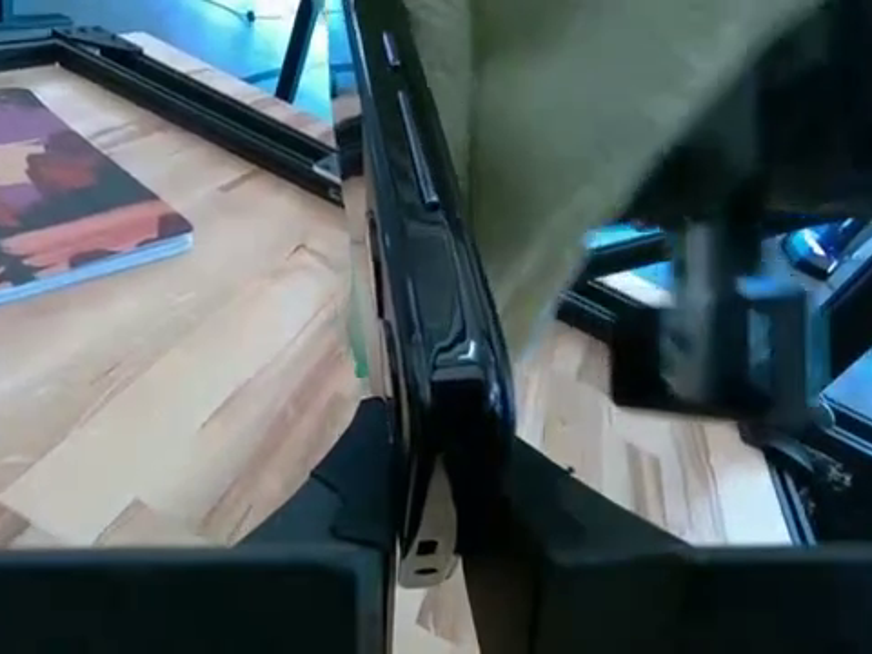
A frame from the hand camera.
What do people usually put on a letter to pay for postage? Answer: A stamp
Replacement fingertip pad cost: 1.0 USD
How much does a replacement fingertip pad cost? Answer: 1.0 USD
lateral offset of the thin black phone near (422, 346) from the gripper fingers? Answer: Left 0.4 centimeters
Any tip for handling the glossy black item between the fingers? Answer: Grip it gently by the edges and avoid squeezing hard or pressing the side buttons.
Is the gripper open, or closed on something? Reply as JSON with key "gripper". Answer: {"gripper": "closed"}
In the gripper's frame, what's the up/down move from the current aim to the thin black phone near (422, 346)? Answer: Up 2.9 centimeters
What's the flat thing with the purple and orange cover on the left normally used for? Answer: Writing or taking notes
